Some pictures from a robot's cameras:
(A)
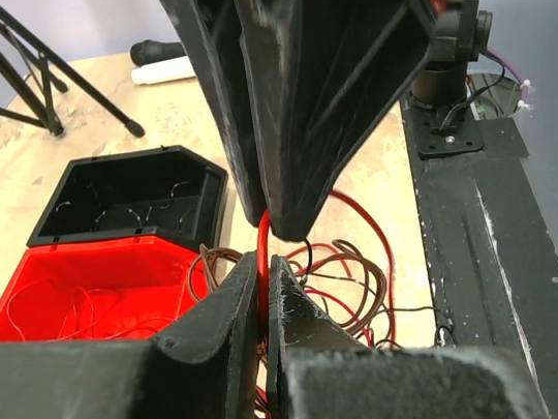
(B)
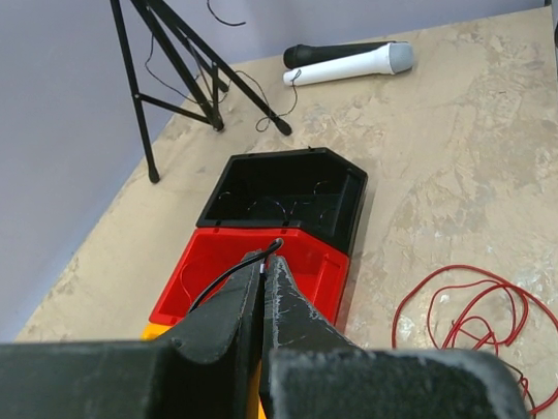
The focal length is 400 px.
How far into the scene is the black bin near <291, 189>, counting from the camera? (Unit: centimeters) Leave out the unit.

55.1

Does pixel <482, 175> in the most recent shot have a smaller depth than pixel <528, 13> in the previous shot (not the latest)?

yep

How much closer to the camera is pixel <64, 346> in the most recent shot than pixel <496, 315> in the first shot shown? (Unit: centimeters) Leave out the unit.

30.1

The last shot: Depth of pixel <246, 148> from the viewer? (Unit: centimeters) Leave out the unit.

68.6

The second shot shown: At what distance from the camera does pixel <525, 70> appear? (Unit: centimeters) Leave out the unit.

54.0

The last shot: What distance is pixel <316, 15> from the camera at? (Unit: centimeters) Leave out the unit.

78.4

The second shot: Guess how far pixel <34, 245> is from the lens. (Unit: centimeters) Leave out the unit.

66.9

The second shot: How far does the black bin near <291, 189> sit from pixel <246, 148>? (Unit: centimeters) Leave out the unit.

17.2

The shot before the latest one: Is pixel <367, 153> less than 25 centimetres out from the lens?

nope

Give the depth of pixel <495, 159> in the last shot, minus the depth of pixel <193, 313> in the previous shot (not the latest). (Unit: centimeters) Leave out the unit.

37.8

